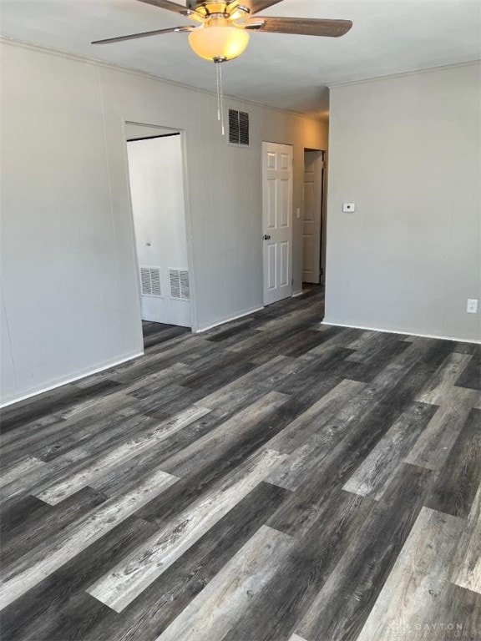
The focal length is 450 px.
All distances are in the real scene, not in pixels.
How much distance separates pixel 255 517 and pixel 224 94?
14.3 ft

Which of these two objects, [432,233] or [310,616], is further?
[432,233]

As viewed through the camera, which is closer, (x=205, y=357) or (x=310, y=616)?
(x=310, y=616)

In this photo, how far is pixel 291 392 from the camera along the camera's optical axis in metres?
3.37

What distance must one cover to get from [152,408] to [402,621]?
208 centimetres

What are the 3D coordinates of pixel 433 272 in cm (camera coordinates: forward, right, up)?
(444, 193, 48)

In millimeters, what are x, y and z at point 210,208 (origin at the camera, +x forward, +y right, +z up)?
(4949, -339, 1248)

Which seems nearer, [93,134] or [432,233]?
[93,134]

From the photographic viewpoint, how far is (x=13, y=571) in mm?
1812

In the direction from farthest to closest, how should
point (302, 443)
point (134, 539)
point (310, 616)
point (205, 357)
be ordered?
1. point (205, 357)
2. point (302, 443)
3. point (134, 539)
4. point (310, 616)

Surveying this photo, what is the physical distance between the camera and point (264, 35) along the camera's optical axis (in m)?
3.06

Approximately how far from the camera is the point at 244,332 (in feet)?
16.3

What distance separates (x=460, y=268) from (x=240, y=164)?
2.71 meters

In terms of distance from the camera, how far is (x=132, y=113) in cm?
394

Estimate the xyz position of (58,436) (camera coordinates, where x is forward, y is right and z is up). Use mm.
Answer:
(2852, -1163, -746)

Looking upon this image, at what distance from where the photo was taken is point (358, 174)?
15.3 feet

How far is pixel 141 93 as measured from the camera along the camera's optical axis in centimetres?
399

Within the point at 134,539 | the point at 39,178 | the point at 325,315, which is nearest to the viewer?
the point at 134,539

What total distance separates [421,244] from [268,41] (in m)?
2.40

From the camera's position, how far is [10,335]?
10.7ft

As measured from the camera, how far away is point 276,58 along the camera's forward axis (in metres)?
3.60

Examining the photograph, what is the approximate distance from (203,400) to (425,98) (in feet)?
11.4

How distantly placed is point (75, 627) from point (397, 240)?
4187 mm
